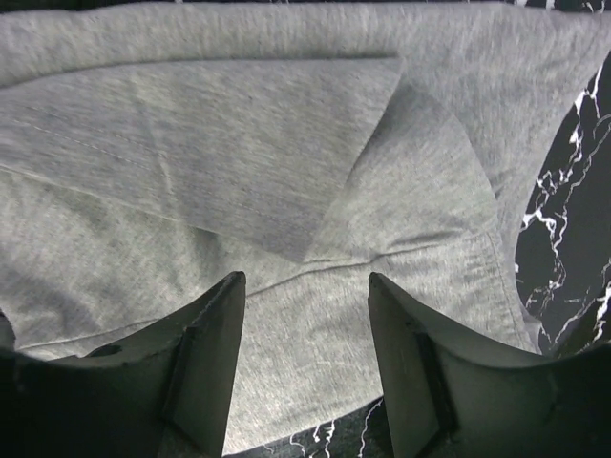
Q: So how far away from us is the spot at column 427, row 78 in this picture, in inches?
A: 6.1 in
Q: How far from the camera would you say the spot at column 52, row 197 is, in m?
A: 0.131 m
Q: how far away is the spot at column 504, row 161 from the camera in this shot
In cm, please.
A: 17.1 cm
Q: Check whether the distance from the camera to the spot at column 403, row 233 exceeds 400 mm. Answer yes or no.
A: no
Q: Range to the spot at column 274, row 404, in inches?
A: 7.8 in
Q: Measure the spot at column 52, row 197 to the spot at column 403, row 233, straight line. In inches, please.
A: 5.7 in
